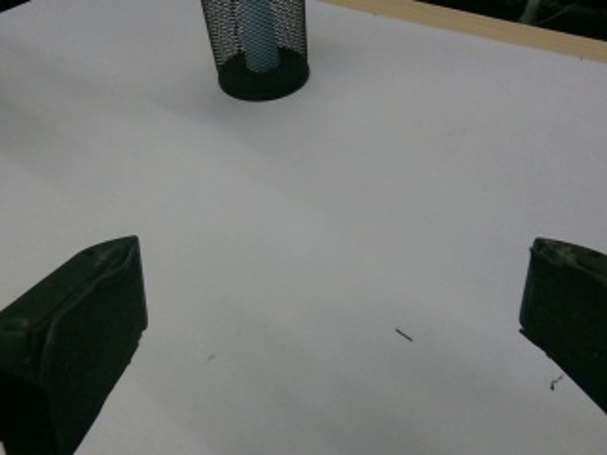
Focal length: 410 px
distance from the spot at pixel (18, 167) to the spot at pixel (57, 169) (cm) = 3.4
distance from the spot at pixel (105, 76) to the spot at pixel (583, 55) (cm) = 43.5
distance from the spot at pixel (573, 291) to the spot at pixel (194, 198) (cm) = 23.8
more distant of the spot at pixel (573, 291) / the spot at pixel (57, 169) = spot at pixel (57, 169)
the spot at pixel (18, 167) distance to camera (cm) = 30.8
